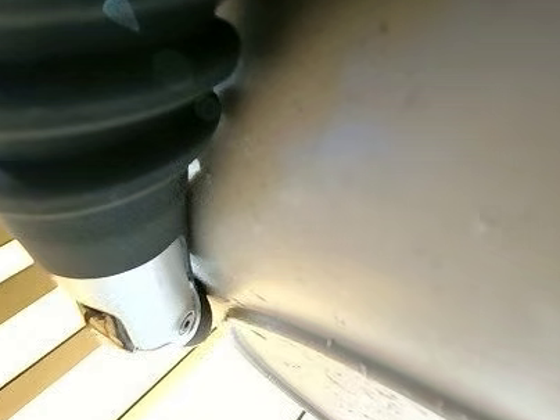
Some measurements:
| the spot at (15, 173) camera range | 7.6 cm. |
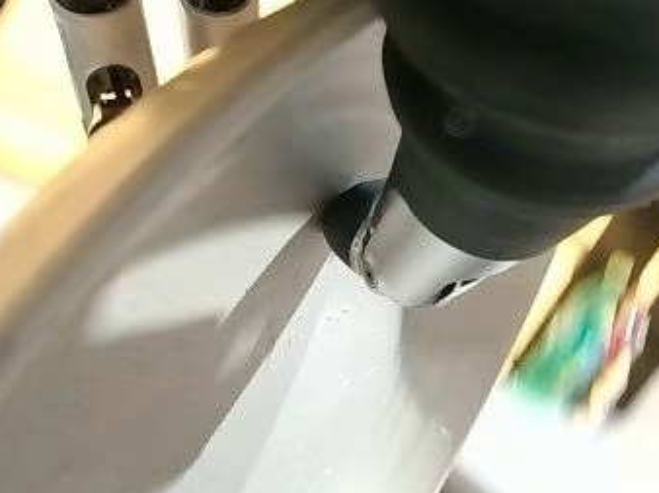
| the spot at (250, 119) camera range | 7.4 cm. |
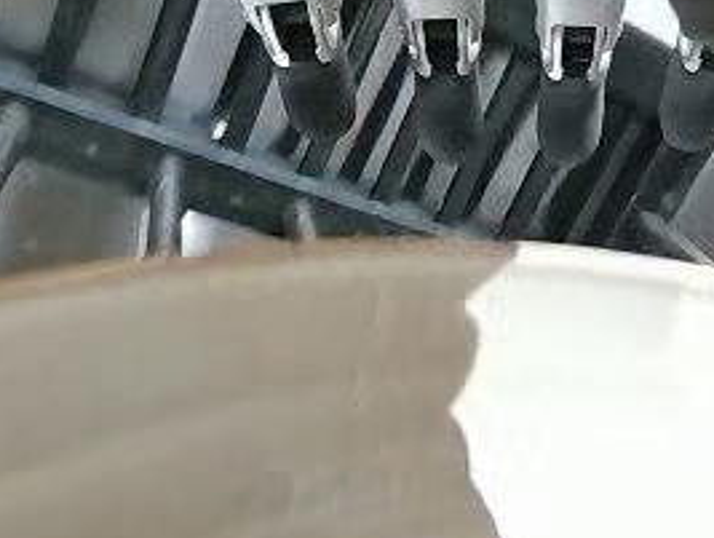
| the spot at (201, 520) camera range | 11.8 cm. |
